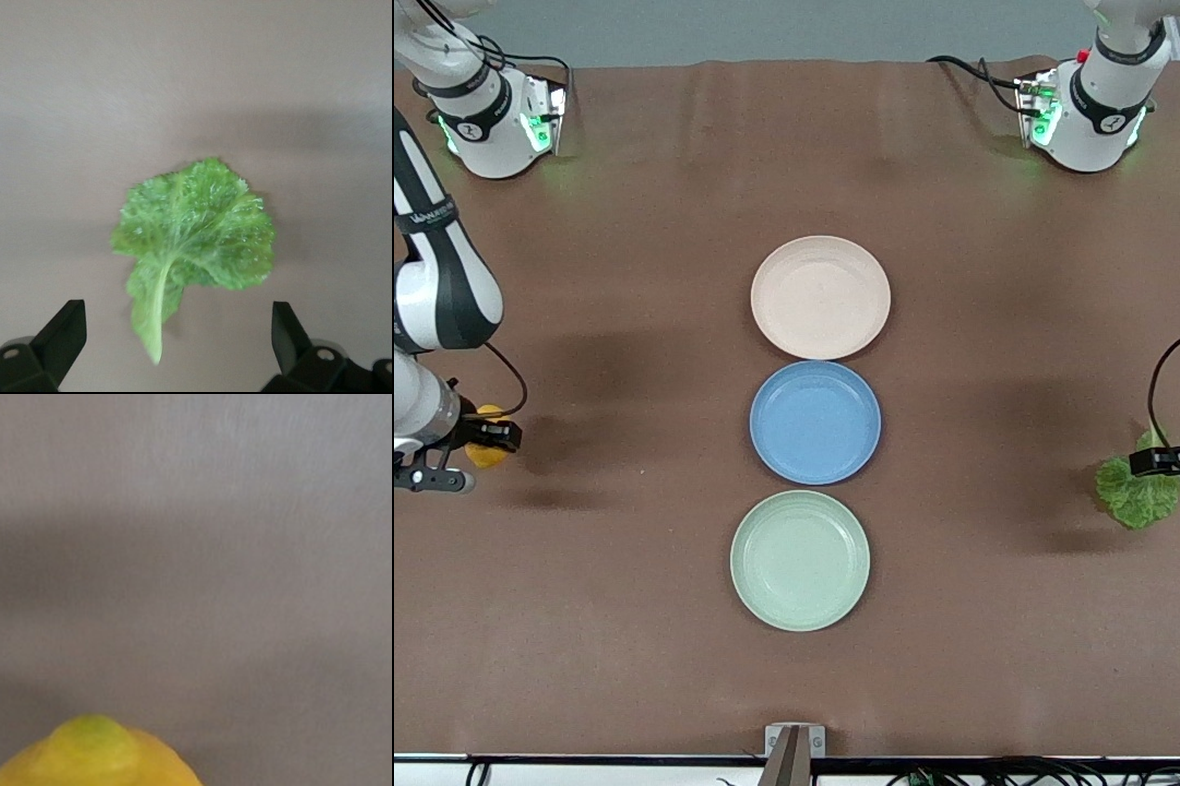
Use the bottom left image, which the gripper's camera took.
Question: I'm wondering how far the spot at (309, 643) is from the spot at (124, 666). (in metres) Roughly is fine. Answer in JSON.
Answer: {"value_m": 0.06}

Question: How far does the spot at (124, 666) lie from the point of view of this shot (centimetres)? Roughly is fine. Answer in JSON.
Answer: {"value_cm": 20}

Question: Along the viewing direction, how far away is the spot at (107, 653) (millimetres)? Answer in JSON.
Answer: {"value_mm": 201}

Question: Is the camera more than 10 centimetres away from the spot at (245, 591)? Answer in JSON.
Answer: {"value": true}

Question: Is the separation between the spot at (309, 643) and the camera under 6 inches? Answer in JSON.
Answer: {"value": false}

